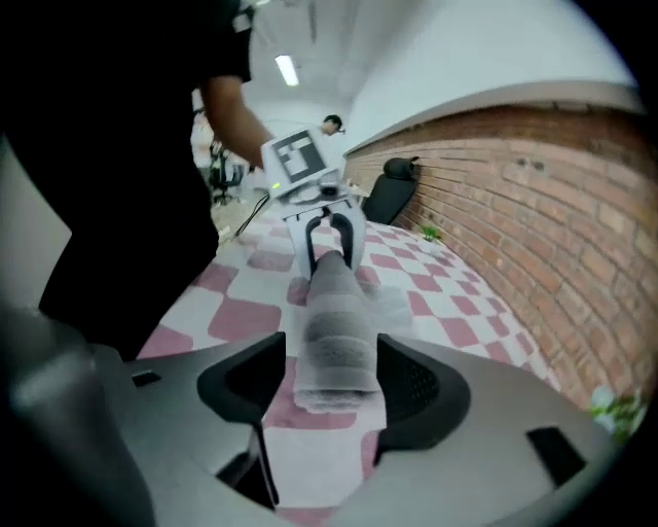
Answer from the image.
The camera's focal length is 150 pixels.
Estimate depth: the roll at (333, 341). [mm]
109 millimeters

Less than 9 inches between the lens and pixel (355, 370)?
Yes

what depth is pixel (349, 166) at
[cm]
335.2 centimeters

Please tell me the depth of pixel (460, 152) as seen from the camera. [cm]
54.8 centimeters

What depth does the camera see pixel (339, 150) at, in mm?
3758 millimeters

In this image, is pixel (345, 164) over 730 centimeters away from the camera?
No

